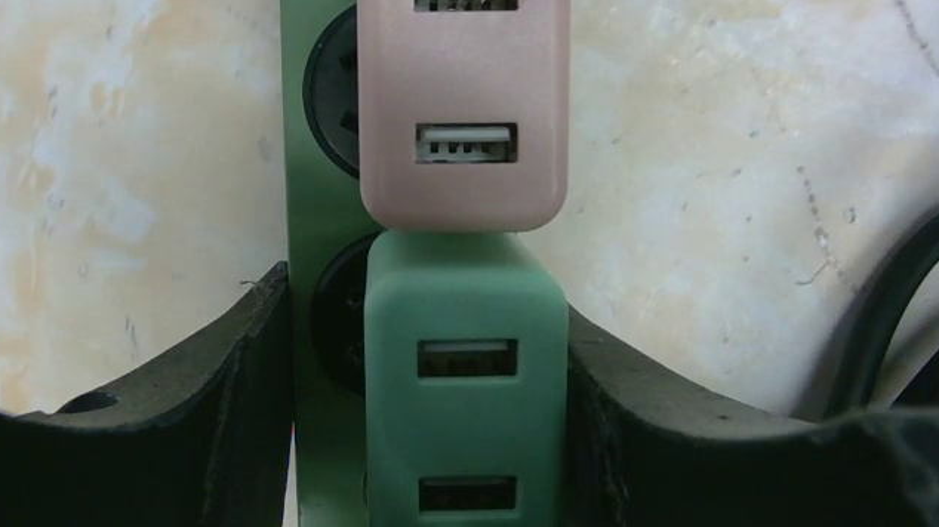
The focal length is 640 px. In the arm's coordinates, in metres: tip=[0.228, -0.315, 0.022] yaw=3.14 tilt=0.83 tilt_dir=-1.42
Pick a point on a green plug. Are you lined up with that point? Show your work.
Green plug: pixel (464, 299)
Going straight down, the gripper lands at: (407, 282)
Error right in the image ≈ 0.018 m
Error up in the image ≈ 0.012 m, after correcting for the viewing angle (in raw pixels, the point is below the landing spot)
Image right, in the arm's axes = (cos(yaw), sin(yaw)) = (cos(3.14), sin(3.14)) = (-1.000, 0.002)
Image up, in the arm's axes = (-sin(yaw), cos(yaw)) = (-0.002, -1.000)
Move = error right × image right + error up × image up = 0.018 × (-1.000, 0.002) + 0.012 × (-0.002, -1.000) = (-0.018, -0.012) m
Goal = tip + move = (0.228, -0.315) + (-0.018, -0.012) = (0.210, -0.327) m
Distance to move = √((-0.018)² + (-0.012)²) = 0.022 m
Lined up (within 0.02 m)? 0.022 ≥ 0.02, so no
